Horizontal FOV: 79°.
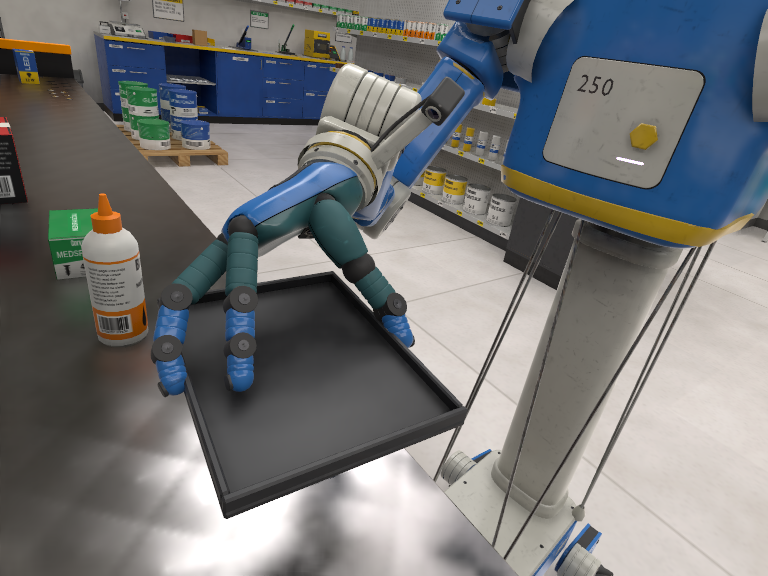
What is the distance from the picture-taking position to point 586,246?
0.835 meters

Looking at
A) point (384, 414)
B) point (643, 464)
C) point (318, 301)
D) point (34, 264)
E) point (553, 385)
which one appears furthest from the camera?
point (643, 464)

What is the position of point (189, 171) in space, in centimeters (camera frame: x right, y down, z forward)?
(-172.4, -103.2, 414.1)

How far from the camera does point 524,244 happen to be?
308.9 centimetres

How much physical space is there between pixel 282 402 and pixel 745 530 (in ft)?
6.267

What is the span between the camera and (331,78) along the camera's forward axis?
6710 mm

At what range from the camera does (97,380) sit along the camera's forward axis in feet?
1.560

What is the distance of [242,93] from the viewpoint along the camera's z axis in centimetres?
609.4

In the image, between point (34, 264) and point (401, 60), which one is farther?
point (401, 60)

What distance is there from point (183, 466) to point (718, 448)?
2.140m

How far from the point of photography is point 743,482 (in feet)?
5.599

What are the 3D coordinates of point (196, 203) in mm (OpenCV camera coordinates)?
(-1392, -627, 3469)

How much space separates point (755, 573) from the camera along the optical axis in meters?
1.387

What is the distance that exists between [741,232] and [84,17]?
7.570 meters

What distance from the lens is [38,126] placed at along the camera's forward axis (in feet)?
4.344

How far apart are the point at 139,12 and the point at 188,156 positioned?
281.8 cm

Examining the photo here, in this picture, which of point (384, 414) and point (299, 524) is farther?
point (299, 524)

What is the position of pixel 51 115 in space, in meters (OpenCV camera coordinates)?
(-1.040, -0.540, 1.462)

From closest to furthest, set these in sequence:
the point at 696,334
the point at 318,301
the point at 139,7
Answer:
1. the point at 318,301
2. the point at 696,334
3. the point at 139,7

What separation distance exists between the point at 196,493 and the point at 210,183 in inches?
154.30

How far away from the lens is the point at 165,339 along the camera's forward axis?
24.8 cm

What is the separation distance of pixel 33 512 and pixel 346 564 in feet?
0.773

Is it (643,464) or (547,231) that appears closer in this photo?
(643,464)
